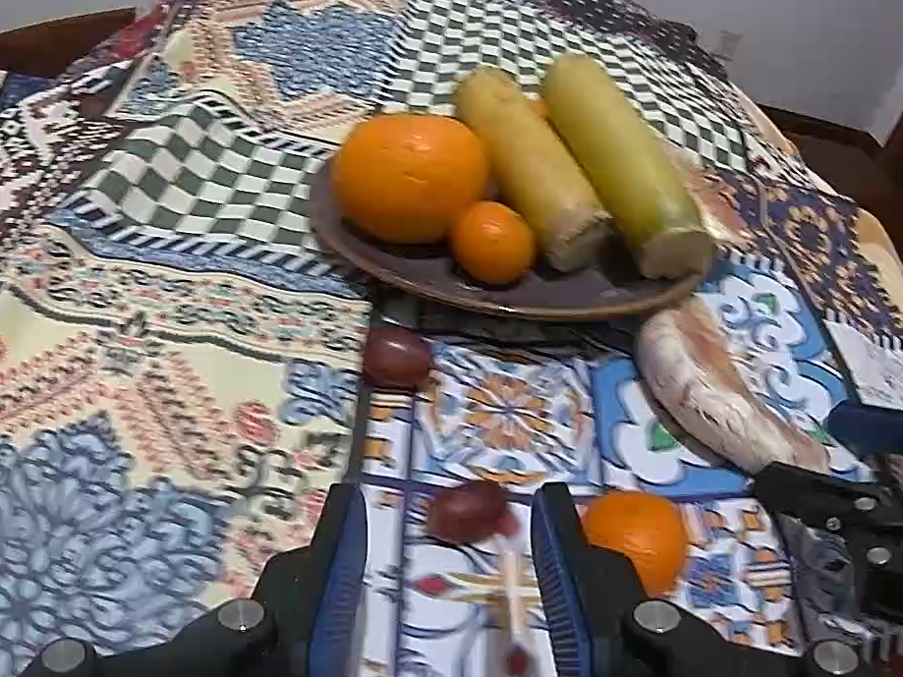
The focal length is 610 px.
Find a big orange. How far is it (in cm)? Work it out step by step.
Pixel: (404, 174)
Edges: (332, 179), (487, 179)
Span in the image = 487 − 332 = 155 px
Physical span ≈ 6.4 cm
Distance = focal length × physical span / span in the image = 610 × 6.4 / 155 = 25.2 cm
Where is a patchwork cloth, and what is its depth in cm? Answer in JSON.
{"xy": [93, 338], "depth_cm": 19.2}
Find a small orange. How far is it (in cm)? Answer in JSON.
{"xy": [639, 524], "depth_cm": 16.3}
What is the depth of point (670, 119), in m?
0.388
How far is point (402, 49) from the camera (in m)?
0.405
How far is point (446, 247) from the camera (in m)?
0.260
